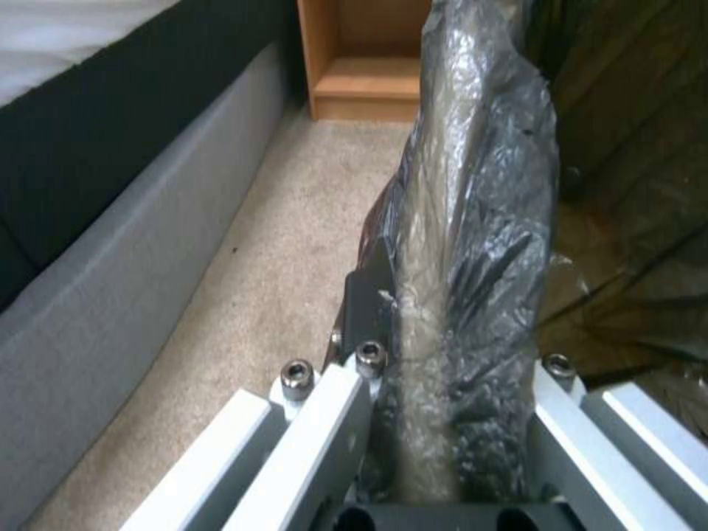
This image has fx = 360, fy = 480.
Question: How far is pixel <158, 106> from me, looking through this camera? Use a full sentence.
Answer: Pixel <158, 106> sits 0.531 m from the camera.

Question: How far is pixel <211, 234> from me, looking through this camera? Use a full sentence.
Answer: Pixel <211, 234> sits 0.682 m from the camera.

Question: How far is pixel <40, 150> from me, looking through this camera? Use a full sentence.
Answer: Pixel <40, 150> sits 0.389 m from the camera.

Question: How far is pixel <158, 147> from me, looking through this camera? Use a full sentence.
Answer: Pixel <158, 147> sits 0.545 m from the camera.

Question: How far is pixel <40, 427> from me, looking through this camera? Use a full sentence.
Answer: Pixel <40, 427> sits 0.419 m from the camera.

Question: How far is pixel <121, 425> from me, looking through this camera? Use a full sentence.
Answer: Pixel <121, 425> sits 0.506 m from the camera.

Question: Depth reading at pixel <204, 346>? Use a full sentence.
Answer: Pixel <204, 346> is at a depth of 0.571 m.

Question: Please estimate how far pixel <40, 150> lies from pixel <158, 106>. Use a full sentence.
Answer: Measured in 3D, the distance from pixel <40, 150> to pixel <158, 106> is 0.174 m.

